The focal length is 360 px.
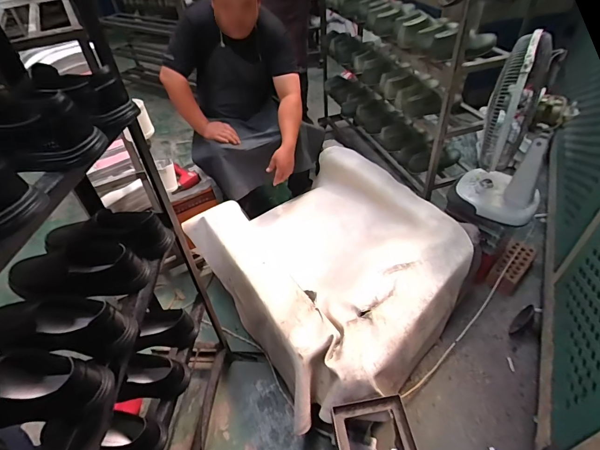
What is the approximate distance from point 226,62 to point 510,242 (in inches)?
56.37

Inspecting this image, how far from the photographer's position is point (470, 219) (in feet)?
4.409

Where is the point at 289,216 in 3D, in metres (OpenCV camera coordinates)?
(-0.046, -0.038, 1.565)

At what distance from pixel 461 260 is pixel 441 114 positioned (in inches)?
20.60

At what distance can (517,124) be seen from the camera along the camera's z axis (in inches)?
44.24

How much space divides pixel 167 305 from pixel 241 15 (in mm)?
1193

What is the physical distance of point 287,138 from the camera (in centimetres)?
145.1

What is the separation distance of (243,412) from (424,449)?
59.9cm

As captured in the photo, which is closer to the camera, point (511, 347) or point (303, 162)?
point (511, 347)

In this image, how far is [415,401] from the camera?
1.207 meters

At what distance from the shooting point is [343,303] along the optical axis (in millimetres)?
1080

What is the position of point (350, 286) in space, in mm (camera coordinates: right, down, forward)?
(163, 200, 1154)

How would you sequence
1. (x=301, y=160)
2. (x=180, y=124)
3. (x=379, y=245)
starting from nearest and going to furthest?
(x=379, y=245) < (x=301, y=160) < (x=180, y=124)

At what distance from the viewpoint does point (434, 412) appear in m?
1.180

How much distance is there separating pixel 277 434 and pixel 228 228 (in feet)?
2.377

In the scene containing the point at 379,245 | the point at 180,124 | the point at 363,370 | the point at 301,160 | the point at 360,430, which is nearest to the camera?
the point at 363,370

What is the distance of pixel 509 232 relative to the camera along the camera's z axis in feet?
4.647

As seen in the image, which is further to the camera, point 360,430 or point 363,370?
point 360,430

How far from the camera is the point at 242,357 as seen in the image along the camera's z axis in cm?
131.2

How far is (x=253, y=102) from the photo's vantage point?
5.067 ft

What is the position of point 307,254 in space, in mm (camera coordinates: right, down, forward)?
(28, 109, 1310)

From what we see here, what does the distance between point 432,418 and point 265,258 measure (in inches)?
30.03

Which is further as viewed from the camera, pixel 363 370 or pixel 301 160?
pixel 301 160
